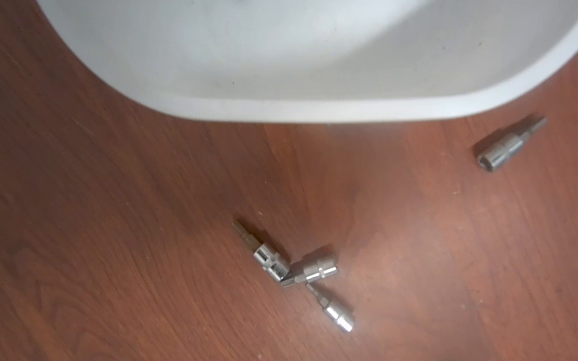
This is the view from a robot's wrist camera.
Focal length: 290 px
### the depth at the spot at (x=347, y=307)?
16.3cm

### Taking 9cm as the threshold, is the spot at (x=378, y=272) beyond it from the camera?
yes

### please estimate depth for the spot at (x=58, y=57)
16.8cm

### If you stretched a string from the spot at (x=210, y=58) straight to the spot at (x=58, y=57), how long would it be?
8.2cm

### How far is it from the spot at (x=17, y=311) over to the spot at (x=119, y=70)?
18.7cm

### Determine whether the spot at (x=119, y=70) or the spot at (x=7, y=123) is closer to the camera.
the spot at (x=119, y=70)

